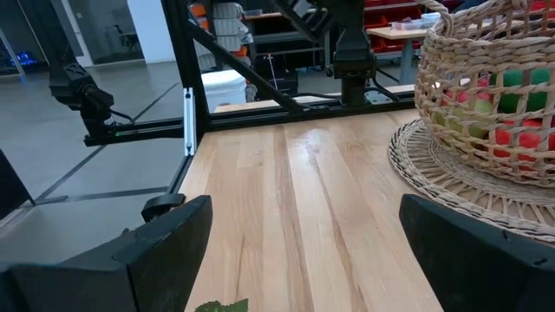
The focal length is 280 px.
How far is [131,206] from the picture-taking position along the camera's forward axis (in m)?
1.83

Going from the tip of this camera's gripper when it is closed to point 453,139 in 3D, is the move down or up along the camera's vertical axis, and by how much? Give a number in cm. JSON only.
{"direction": "up", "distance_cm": 4.3}

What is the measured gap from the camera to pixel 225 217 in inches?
14.87

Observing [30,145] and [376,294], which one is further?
[30,145]

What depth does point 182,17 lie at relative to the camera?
0.53 metres

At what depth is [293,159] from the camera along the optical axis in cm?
49.3

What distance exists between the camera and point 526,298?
2.28 inches

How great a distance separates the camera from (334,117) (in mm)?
642

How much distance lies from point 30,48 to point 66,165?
164.37 inches

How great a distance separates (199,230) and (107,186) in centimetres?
235.1

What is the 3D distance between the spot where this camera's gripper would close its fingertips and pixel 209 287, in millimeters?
222

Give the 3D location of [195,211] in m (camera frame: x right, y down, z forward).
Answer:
(-0.026, 0.017, 0.089)

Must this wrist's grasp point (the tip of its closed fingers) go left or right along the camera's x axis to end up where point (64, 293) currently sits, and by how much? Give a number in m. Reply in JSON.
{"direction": "left", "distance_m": 0.044}

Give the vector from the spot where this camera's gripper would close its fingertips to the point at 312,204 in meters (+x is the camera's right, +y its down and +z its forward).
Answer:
(0.036, 0.045, 0.273)

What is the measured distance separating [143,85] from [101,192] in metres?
3.00

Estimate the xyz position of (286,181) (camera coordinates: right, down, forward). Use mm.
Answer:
(12, 37, 436)

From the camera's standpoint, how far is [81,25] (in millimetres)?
5022

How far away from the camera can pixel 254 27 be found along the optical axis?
141.21 inches

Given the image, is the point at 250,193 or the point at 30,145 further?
the point at 30,145

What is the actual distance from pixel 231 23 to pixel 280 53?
1273 mm

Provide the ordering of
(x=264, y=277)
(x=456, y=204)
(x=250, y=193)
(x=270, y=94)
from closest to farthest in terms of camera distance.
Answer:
(x=264, y=277), (x=456, y=204), (x=250, y=193), (x=270, y=94)

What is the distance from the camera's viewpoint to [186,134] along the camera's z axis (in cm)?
56.5

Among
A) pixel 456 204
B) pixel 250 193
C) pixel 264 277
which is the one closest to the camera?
pixel 264 277

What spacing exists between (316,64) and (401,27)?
60.99 inches

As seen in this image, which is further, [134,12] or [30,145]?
[134,12]

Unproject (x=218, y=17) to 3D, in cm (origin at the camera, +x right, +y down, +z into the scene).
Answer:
(-50.0, -116.9, 233.1)

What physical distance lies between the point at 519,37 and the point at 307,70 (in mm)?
3639
